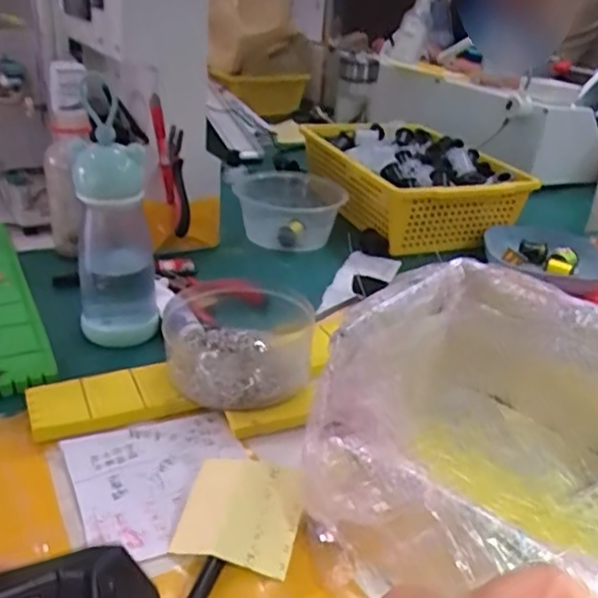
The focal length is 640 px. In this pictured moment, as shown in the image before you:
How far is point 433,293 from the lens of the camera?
42.1 centimetres

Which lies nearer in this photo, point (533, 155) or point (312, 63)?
point (533, 155)

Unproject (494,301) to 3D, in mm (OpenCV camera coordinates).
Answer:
(135, 2, 438)

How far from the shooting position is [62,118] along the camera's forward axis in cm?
93.3

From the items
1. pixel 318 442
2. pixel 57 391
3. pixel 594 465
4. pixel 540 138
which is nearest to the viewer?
pixel 318 442

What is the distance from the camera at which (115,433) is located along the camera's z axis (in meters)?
0.47

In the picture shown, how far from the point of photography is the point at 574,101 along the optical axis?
4.286 ft

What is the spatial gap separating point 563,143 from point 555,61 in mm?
301

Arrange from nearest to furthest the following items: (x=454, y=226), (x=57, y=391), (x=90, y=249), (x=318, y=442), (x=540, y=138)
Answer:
1. (x=318, y=442)
2. (x=57, y=391)
3. (x=90, y=249)
4. (x=454, y=226)
5. (x=540, y=138)

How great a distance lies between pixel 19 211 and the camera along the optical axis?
0.99m

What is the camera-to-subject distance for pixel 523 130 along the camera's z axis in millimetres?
1256

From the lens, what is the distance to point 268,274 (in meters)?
0.81

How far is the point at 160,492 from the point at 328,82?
5.913 ft

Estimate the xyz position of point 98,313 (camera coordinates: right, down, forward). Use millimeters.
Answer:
(-204, 15, 649)

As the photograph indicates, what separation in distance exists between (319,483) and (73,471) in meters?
0.19

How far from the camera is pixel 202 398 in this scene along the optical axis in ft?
1.64

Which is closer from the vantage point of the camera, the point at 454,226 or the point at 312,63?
the point at 454,226

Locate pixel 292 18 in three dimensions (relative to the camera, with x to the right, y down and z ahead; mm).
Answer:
(-24, -1003, 2270)

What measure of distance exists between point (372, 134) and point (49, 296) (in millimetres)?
588

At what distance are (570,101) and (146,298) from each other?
3.342 feet

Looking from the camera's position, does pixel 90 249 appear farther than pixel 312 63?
No

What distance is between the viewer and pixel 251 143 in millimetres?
1564

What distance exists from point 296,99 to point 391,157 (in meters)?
1.23
